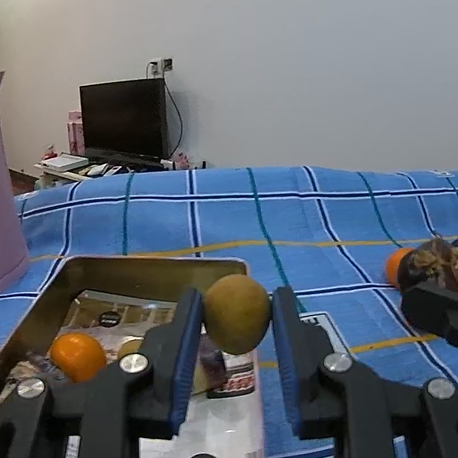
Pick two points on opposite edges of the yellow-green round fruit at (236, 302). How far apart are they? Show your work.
Actual size ≈ 3.0 cm
Endpoints: (236, 273), (236, 354)
Apparent size = 354 − 273 = 81 px
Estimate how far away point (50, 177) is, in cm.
212.3
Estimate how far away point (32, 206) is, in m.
0.393
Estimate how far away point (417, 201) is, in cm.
42.4
